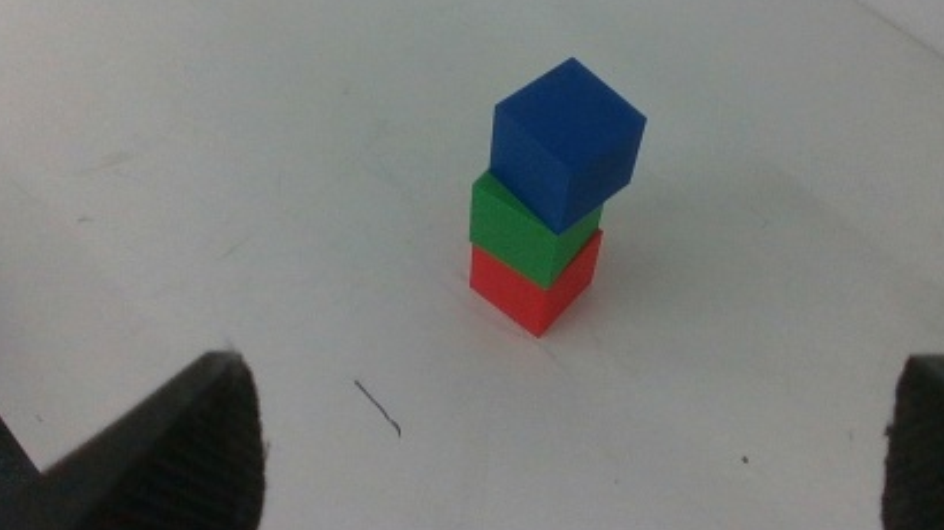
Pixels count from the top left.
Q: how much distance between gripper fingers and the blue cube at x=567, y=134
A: About 341 millimetres.
